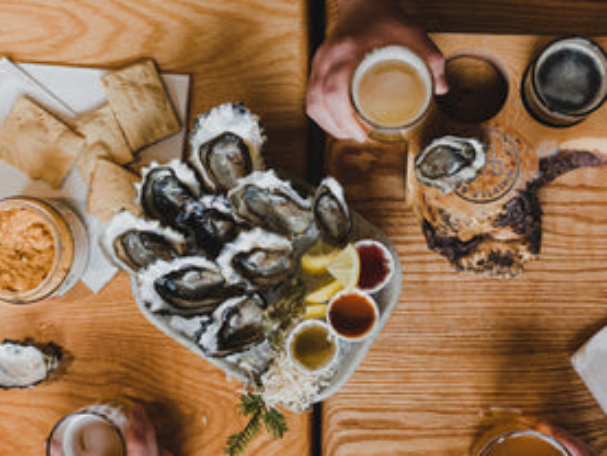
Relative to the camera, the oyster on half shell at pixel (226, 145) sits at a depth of 50.0 cm.
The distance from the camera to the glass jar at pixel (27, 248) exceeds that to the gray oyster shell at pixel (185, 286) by 11.0 cm.
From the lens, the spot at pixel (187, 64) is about 60.2 cm away.
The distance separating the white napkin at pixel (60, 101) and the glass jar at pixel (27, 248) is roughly 12.3 cm.
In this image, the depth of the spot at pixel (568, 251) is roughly 59.4 cm.
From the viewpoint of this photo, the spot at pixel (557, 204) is 59.6 cm away.
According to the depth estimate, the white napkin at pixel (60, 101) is 60.2 cm from the camera.
